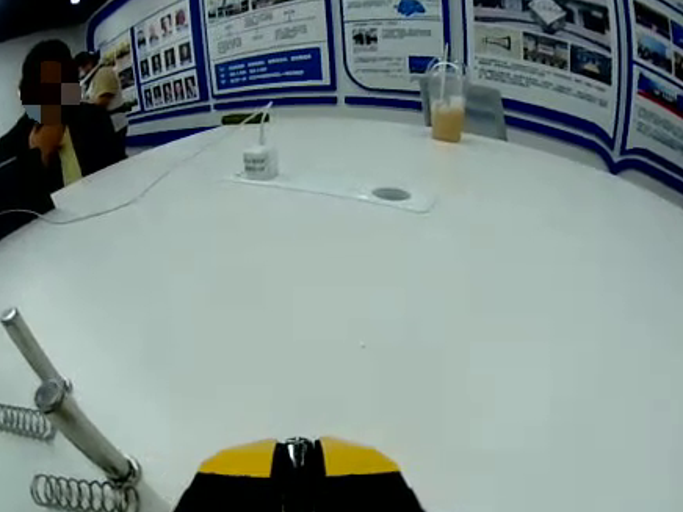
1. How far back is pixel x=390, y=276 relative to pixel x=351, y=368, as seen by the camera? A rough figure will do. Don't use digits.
seven centimetres
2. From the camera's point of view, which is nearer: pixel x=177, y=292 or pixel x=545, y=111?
pixel x=177, y=292
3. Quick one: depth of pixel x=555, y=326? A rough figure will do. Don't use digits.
eighteen centimetres
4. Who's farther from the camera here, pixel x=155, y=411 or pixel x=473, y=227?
pixel x=473, y=227
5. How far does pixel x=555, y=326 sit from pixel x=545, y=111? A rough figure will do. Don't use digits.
one hundred ninety-three centimetres
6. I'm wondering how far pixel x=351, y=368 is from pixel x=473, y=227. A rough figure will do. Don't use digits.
twenty centimetres
